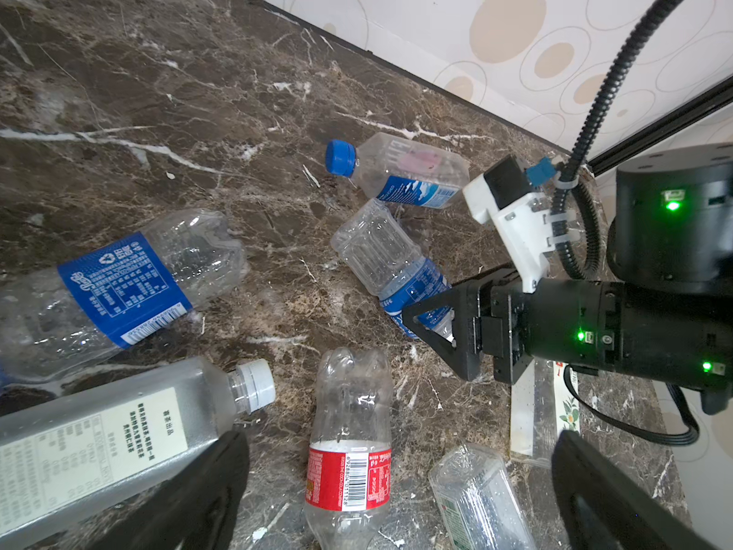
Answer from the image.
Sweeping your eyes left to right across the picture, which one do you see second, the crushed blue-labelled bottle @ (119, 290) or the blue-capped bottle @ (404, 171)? the blue-capped bottle
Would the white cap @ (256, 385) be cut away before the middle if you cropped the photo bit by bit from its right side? no
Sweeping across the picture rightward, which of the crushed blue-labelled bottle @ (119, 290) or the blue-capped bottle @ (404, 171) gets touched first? the crushed blue-labelled bottle
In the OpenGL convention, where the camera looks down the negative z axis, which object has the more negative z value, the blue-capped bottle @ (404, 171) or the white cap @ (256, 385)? the blue-capped bottle
